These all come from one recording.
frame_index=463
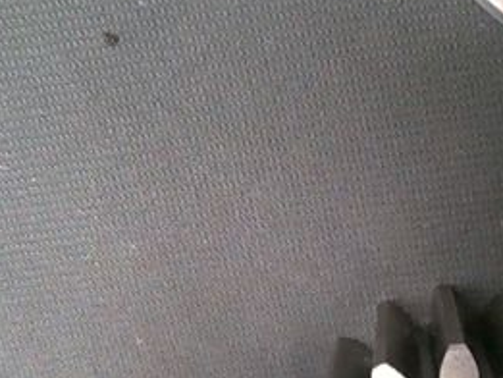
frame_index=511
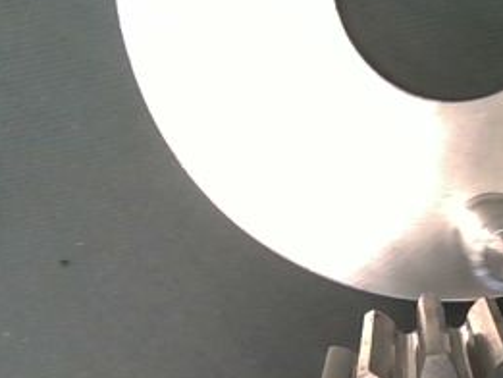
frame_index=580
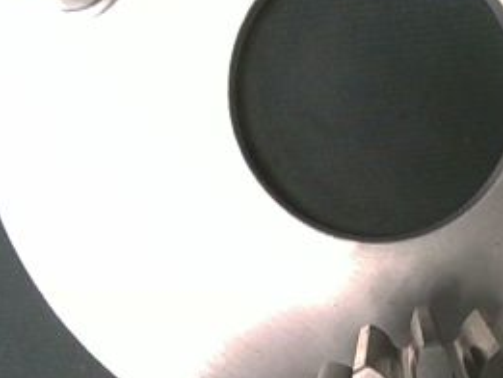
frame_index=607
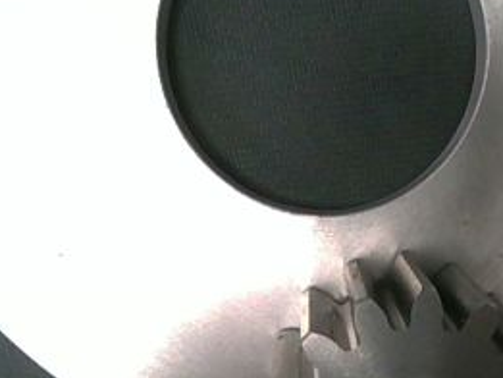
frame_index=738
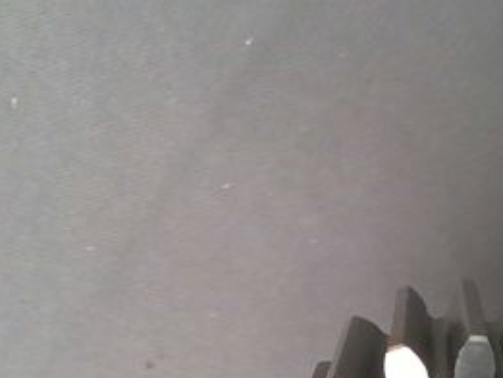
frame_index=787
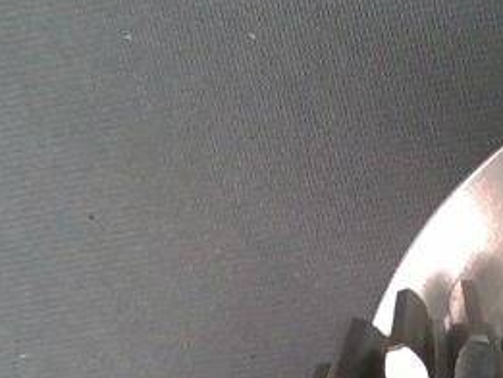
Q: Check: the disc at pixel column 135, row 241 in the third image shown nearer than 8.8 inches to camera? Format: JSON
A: {"result": true}
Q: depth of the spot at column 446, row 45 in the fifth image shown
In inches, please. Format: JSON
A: {"result_in": 6.8}
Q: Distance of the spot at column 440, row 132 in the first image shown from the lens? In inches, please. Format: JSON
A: {"result_in": 3.8}
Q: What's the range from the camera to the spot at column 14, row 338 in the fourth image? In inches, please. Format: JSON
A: {"result_in": 5.0}
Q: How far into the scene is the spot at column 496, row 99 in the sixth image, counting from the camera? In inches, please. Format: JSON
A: {"result_in": 4.8}
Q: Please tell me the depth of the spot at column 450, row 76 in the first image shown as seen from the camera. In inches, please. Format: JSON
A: {"result_in": 3.8}
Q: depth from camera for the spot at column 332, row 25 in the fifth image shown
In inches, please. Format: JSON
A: {"result_in": 7.1}
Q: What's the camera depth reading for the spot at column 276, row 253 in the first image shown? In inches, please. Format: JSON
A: {"result_in": 4.1}
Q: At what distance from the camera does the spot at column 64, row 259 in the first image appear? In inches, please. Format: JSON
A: {"result_in": 4.3}
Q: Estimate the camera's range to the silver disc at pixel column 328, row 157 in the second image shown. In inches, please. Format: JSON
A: {"result_in": 6.2}
